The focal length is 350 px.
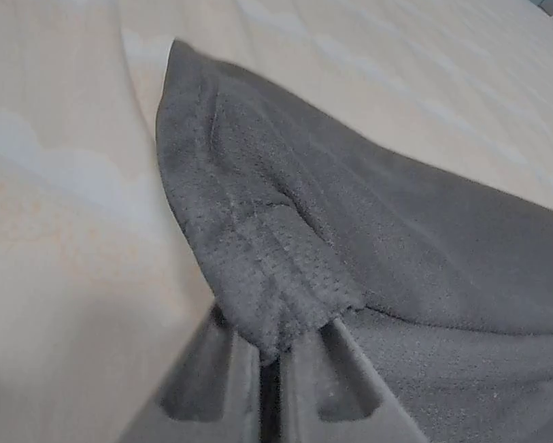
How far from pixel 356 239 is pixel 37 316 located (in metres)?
0.098

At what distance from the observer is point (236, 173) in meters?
0.104

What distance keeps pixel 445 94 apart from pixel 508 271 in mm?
133

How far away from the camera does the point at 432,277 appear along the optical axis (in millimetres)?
135

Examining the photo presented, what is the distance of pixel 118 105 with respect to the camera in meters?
0.111

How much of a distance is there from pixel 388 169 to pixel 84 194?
117mm

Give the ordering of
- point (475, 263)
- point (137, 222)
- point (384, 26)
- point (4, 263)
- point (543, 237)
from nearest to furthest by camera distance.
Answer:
point (4, 263) → point (137, 222) → point (475, 263) → point (543, 237) → point (384, 26)

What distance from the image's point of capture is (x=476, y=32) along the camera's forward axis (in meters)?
0.348

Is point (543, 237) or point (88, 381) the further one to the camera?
point (543, 237)

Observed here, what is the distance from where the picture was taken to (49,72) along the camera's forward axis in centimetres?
10.2

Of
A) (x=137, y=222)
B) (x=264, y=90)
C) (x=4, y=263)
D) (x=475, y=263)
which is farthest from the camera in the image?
(x=475, y=263)

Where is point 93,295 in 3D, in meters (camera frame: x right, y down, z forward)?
(-0.047, 0.021, 0.088)

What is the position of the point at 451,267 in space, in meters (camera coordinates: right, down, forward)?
(0.072, 0.022, 0.142)

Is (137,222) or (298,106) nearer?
(137,222)

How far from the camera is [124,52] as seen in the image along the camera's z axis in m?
0.121

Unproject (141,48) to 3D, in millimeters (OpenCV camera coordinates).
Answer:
(-56, -68, 125)

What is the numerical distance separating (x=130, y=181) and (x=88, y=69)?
48 mm

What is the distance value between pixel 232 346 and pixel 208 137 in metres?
0.062

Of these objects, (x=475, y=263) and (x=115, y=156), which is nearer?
(x=115, y=156)

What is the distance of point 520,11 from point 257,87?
930 millimetres

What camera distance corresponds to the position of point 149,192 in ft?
0.349

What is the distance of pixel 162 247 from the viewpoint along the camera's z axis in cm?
10.3

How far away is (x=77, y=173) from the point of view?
97 mm
